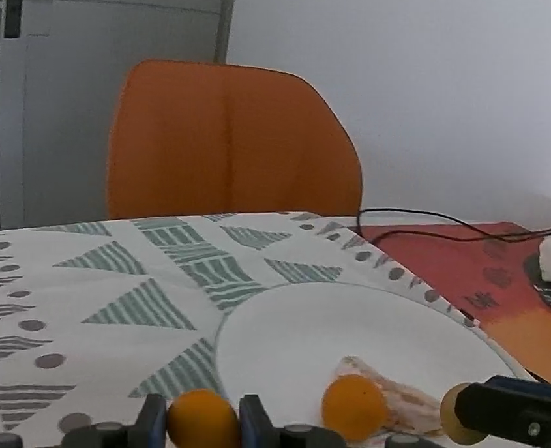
The round white plate at pixel x=348, y=326 is how far from the small orange citrus fruit at pixel x=205, y=425?
A) 22.6 centimeters
B) 49.8 centimeters
A
Find the depth of the round white plate at pixel x=348, y=326.
A) 21.9 centimeters
B) 33.9 centimeters
C) 80.9 centimeters
D) 52.4 centimeters
B
the depth at the small orange citrus fruit at pixel x=205, y=425?
A) 2.0 centimeters
B) 3.7 centimeters
C) 6.8 centimeters
D) 12.5 centimeters
D
i need the depth for the point at x=239, y=138
A) 52.5 centimeters
B) 82.2 centimeters
C) 33.6 centimeters
D) 21.4 centimeters
B
Tell me the distance from the viewpoint to the point at x=56, y=153.
A) 234.6 centimeters
B) 149.5 centimeters
C) 368.0 centimeters
B
Is the point at x=19, y=1 at less than 300 centimeters from the camera?
A) Yes
B) No
A
How far into the scene is the point at x=124, y=249, counting from the camera?
A) 21.4 centimeters
B) 41.9 centimeters
B
From this vantage point, how far off is the point at x=510, y=417?
A) 15.6 centimeters
B) 9.1 centimeters
C) 46.2 centimeters
D) 26.9 centimeters
A
